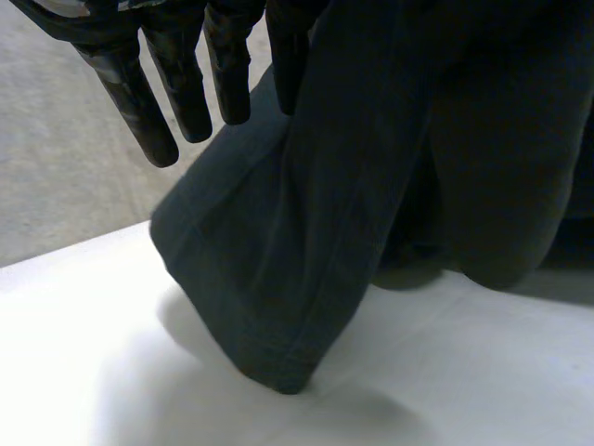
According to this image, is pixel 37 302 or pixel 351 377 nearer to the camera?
pixel 351 377

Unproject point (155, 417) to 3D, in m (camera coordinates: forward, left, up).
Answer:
(0.218, 0.086, -0.116)

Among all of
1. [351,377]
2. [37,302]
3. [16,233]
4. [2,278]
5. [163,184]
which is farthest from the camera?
[163,184]

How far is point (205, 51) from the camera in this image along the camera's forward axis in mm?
641

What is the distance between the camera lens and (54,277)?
428 millimetres

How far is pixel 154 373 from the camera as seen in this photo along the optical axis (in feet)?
0.833

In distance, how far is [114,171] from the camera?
59.1 cm

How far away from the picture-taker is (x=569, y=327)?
0.261 m

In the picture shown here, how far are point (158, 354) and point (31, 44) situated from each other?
1.649ft

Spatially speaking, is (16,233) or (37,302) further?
(16,233)

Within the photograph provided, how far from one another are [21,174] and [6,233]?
0.089m

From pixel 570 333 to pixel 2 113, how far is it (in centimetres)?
69.1

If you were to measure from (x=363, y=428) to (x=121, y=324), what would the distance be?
223 mm

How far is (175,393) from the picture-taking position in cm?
23.4

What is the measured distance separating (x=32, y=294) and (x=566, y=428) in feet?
1.553

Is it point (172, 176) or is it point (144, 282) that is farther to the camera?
point (172, 176)

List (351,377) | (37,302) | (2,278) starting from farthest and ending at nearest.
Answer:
(2,278) > (37,302) > (351,377)

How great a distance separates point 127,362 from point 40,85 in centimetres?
46.5

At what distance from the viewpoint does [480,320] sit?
0.277m

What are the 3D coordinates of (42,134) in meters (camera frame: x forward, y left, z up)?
(0.529, 0.375, 0.135)

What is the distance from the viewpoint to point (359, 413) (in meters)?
0.209

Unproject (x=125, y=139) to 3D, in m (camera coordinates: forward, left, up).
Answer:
(0.593, 0.282, 0.141)

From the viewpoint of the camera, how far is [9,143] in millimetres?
510
